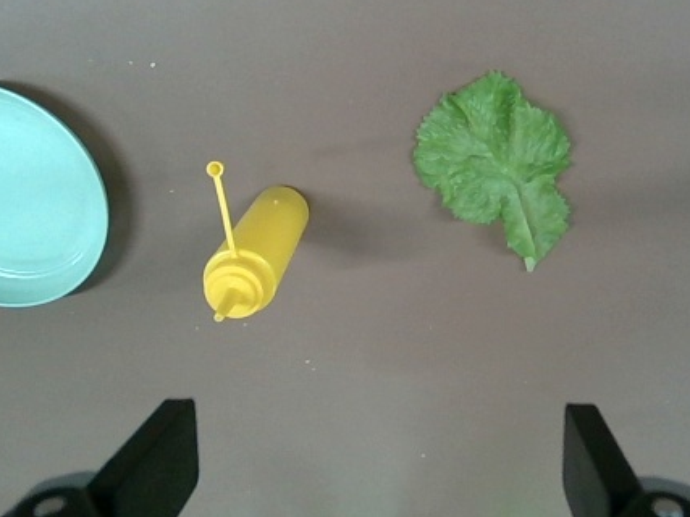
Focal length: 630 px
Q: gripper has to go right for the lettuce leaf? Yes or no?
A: yes
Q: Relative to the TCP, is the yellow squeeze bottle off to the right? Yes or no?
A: no
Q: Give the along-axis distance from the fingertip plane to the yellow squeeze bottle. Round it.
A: 9 inches
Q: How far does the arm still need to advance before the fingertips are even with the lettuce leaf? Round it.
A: 14 inches
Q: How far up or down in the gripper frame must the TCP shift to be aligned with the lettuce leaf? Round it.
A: up: 2 inches
